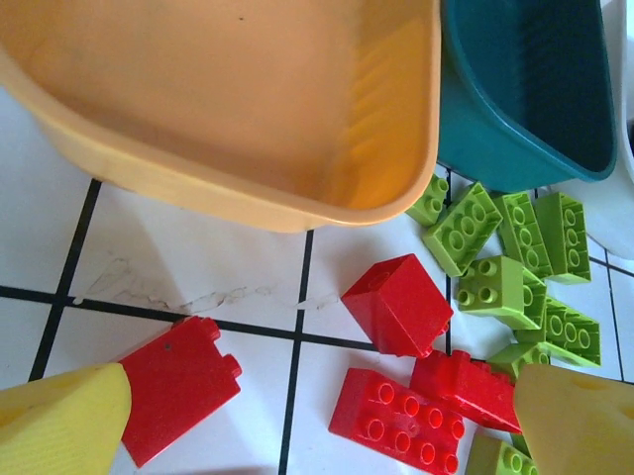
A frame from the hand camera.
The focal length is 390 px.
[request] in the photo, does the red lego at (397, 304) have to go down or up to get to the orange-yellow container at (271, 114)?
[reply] up
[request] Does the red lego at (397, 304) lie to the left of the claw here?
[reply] no
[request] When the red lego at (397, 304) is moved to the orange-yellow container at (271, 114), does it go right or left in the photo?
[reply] left
